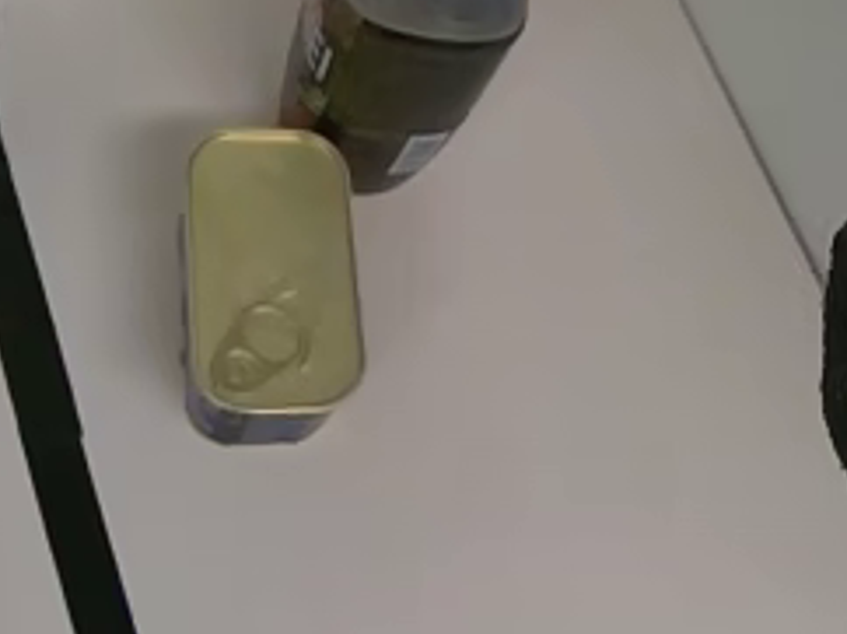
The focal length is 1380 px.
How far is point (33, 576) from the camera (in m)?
0.432
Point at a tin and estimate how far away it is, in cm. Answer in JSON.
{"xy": [271, 278], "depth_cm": 45.4}
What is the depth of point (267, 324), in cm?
44.7
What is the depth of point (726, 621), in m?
0.492
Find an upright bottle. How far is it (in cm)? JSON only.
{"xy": [411, 5], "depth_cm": 42.4}
